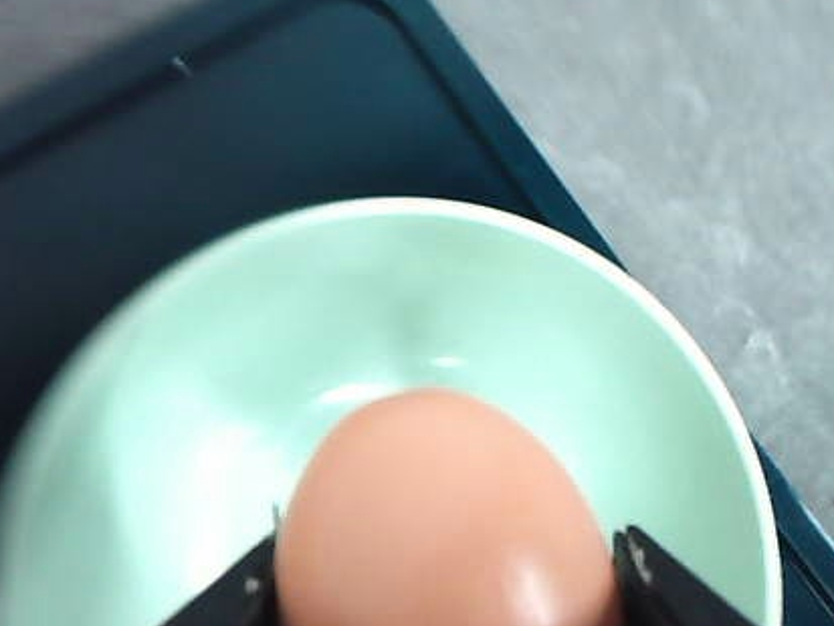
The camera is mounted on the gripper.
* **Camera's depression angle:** 75°
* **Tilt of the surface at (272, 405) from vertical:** 43°
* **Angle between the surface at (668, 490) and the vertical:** 23°
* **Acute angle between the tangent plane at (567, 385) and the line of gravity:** 28°
